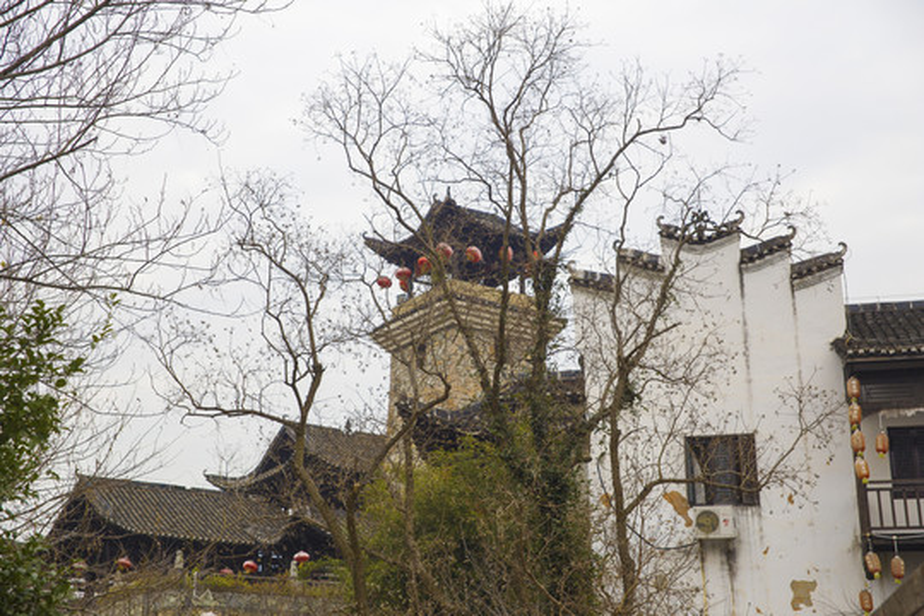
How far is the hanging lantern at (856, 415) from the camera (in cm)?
1375.8
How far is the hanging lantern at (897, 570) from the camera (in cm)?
1314.1
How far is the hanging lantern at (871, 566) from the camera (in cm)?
1325.8
